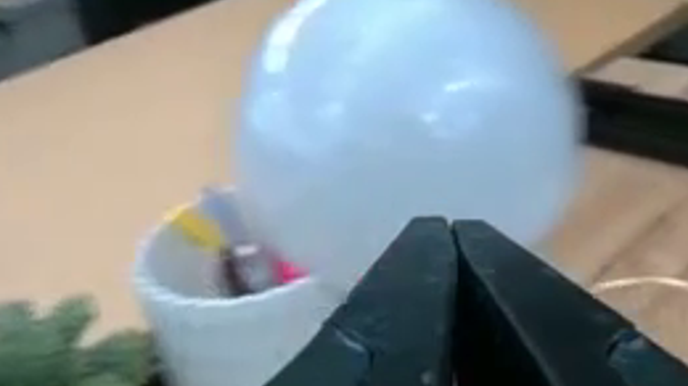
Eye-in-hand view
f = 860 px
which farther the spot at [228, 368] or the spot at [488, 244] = spot at [228, 368]
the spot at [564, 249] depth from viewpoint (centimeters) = 60
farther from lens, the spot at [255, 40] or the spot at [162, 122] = spot at [255, 40]
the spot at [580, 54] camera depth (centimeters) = 98
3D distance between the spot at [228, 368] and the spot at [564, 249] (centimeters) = 28
